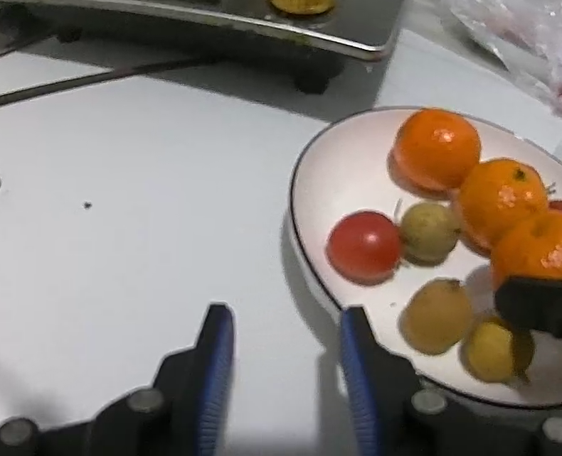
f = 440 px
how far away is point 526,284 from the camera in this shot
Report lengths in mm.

It's roughly 123 mm from the lens.

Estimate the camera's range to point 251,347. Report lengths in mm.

158 mm or so.

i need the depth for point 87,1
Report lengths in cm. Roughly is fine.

Roughly 25 cm from the viewpoint.

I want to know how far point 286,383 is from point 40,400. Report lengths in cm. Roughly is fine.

Somewhere around 9 cm.

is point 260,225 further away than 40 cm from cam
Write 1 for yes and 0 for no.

0

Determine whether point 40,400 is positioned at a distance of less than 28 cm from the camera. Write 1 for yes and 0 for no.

1

